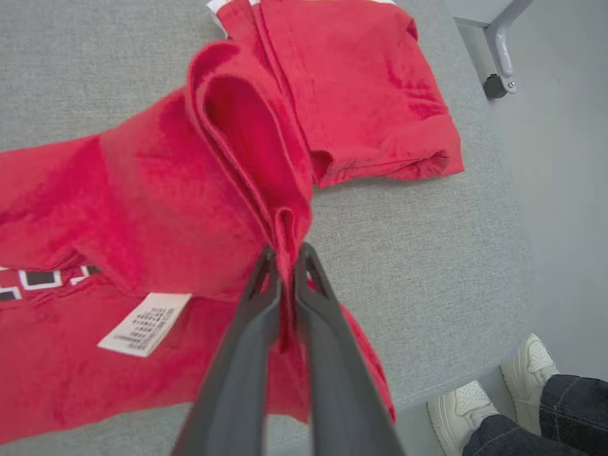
> Depth ordering question: the garment near x=155, y=190 in front of the surface at x=419, y=187 relative to the camera?
Yes
> For this image, is the surface at x=584, y=142 less than 500 mm away from the camera?
No
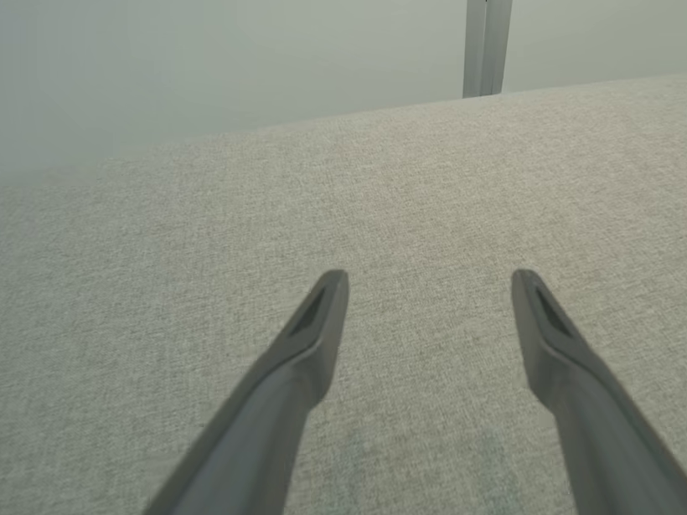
> Depth ordering question: the metal post near x=488, y=29 in front of the surface at x=488, y=213 relative to the camera?
No
> For this image, is the surface at x=120, y=215 less than 150 mm away from the camera?
No
